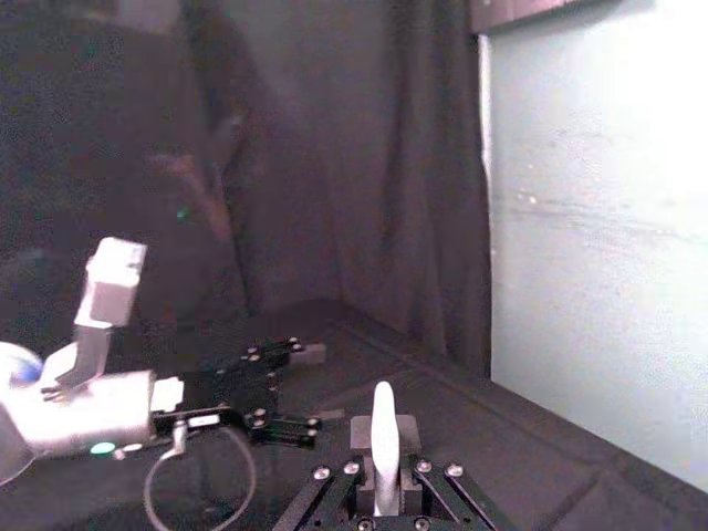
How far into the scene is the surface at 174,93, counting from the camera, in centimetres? 69.6 cm or so.
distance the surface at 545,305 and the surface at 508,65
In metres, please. Roughly 0.447 m in a straight line.
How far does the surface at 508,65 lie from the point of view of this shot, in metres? 0.778 m, roughly.
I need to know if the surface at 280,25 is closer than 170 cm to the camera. yes
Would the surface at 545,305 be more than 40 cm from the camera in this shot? yes
